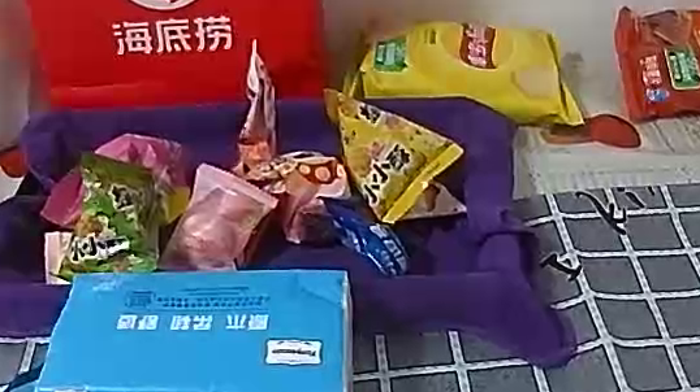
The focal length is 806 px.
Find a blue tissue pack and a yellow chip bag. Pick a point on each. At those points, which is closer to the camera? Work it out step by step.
Blue tissue pack: at (205, 356), depth ≈ 37.0 cm
Yellow chip bag: at (472, 70), depth ≈ 63.6 cm
Depths: 37.0 < 63.6
Answer: blue tissue pack
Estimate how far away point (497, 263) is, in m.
0.460
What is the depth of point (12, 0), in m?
0.603
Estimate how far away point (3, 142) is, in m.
0.609
